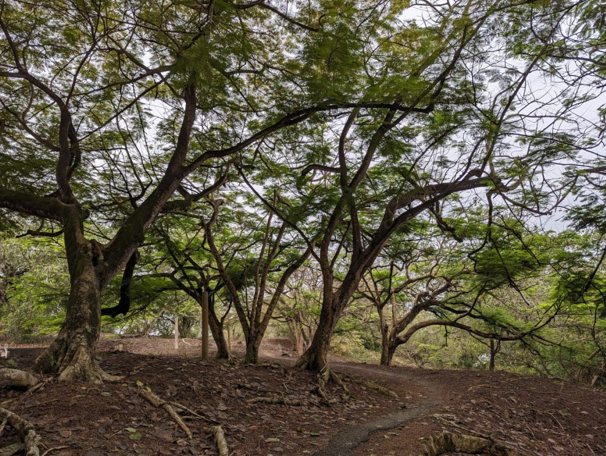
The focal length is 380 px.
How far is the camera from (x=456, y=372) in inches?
398

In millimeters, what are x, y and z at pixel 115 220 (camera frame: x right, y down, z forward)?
(-4219, -158, 8504)

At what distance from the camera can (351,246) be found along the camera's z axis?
403 inches

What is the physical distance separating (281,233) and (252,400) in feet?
12.3

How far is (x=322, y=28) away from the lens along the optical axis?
531cm

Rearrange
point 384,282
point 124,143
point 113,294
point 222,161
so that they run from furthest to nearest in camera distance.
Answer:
point 384,282 → point 113,294 → point 222,161 → point 124,143

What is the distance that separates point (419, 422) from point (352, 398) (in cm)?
171

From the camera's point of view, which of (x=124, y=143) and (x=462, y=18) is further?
(x=124, y=143)

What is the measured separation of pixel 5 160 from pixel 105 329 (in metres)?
15.8

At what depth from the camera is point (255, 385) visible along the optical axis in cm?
580

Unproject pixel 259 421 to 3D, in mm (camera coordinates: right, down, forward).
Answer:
(-525, 2365, 4563)

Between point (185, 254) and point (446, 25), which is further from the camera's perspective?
point (185, 254)

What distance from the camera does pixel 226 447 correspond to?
3477 mm

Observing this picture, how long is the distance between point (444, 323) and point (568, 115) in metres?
7.36

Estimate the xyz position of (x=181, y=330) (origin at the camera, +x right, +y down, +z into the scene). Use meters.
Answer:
(-5.91, 4.99, 18.35)

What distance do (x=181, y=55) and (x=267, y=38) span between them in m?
1.86

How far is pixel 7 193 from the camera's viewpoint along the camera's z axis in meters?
5.12

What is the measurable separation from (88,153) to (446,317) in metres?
10.8

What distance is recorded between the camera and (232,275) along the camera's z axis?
9.69 meters

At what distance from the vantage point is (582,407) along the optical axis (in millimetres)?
7128

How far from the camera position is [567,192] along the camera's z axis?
5427 millimetres

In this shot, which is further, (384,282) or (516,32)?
(384,282)

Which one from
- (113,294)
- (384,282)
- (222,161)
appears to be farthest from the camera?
(384,282)
